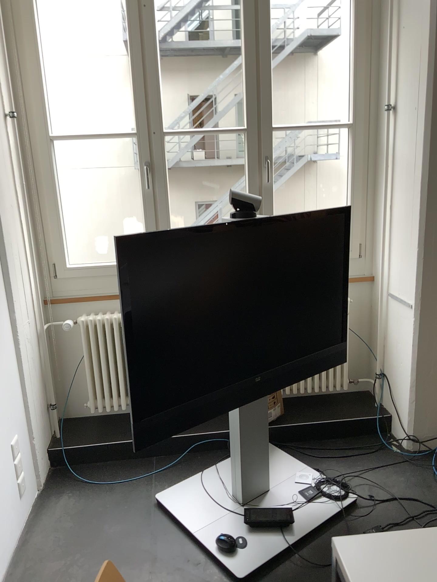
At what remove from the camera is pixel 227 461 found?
2.66 meters

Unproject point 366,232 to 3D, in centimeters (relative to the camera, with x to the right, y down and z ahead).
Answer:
(92, -33, 300)

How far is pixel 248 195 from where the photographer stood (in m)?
2.12

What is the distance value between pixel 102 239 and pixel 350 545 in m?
2.18

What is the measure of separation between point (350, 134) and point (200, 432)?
199 centimetres

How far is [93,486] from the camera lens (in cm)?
256

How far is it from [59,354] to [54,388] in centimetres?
23

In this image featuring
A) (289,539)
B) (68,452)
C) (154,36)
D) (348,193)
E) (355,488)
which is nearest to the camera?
(289,539)

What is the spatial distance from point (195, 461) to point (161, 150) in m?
1.76

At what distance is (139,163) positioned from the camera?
8.98ft

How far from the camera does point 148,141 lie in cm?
271

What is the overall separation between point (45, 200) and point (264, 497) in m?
1.96

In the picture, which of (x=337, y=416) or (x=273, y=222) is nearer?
(x=273, y=222)

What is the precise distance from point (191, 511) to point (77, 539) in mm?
524

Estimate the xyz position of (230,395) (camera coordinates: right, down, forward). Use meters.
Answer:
(0.05, 0.49, 2.13)

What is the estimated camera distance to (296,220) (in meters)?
2.23

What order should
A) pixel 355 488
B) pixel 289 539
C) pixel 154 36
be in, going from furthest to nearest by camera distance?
pixel 154 36 > pixel 355 488 > pixel 289 539

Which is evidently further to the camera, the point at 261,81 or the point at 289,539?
the point at 261,81

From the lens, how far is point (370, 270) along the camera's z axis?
3.01 m

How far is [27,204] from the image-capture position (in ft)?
8.34

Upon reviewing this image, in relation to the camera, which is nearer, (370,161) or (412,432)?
(412,432)

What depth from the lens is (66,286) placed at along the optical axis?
113 inches

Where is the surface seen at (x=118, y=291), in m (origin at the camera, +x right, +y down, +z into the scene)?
(-0.36, 0.02, 1.74)
